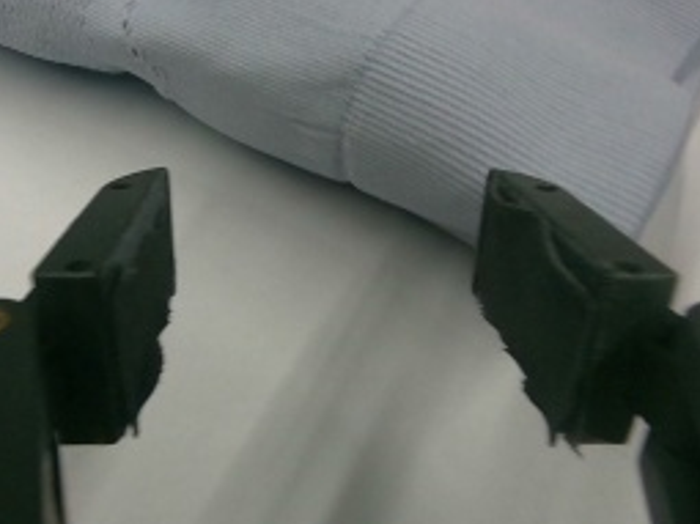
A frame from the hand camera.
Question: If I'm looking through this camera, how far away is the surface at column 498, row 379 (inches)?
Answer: 5.5in.

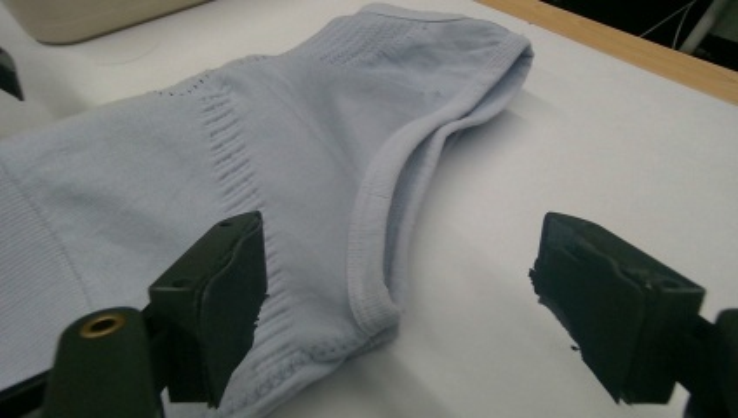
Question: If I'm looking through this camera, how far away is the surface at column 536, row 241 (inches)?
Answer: 7.2in.

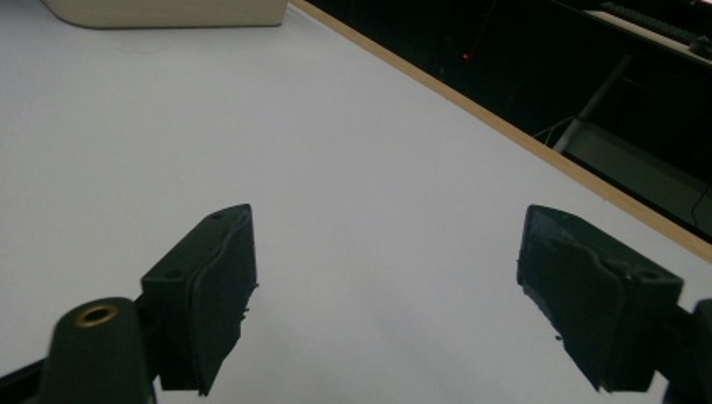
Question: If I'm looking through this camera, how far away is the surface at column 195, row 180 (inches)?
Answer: 9.0in.

